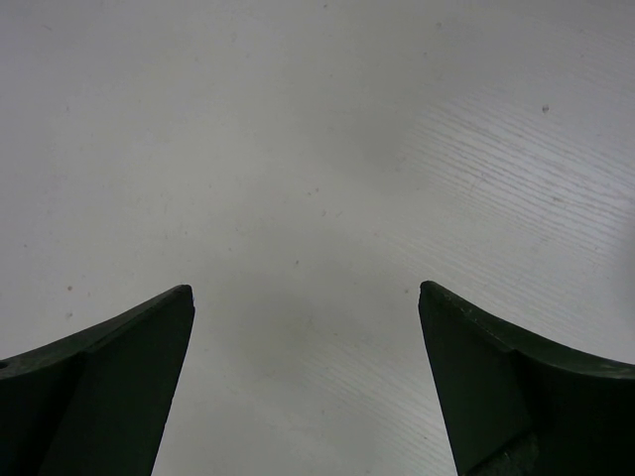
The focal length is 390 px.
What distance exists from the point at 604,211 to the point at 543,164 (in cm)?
4.8

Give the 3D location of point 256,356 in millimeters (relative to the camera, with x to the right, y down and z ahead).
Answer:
(-52, 95, 323)

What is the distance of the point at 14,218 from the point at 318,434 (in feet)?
1.213

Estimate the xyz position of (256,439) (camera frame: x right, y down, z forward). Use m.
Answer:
(-0.053, 0.167, 0.327)

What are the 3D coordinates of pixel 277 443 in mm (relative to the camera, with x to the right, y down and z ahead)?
(-35, 168, 322)

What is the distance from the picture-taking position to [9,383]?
62 millimetres

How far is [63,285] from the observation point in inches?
15.06

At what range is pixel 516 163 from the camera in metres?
0.259

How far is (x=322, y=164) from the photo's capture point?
297mm

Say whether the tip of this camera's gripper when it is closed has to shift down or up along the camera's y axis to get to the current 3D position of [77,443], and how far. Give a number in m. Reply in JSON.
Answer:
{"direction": "down", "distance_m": 0.022}

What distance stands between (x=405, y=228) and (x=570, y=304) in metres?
0.118

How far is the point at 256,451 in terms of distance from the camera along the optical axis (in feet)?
1.077

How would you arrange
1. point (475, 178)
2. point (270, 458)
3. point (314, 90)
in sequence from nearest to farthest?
point (475, 178)
point (314, 90)
point (270, 458)

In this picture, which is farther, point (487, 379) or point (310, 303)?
point (310, 303)

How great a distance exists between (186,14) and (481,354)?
1.153 ft

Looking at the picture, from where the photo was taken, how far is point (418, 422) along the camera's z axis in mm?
288

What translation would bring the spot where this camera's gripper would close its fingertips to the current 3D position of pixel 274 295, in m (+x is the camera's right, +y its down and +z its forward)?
(-0.031, 0.024, 0.166)

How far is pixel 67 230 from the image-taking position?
377 millimetres

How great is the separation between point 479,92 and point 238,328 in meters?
0.255

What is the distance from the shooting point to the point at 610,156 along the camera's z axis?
0.799 ft

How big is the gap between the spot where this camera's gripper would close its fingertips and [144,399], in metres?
0.065

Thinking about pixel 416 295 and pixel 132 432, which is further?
pixel 416 295

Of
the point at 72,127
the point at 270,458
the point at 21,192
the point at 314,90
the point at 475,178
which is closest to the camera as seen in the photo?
the point at 475,178

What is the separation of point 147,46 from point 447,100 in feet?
0.849

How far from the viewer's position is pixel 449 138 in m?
0.270

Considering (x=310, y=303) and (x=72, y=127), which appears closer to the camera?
(x=310, y=303)

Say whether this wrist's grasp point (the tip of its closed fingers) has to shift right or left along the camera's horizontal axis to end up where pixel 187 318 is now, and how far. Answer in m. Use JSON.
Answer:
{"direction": "left", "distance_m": 0.043}
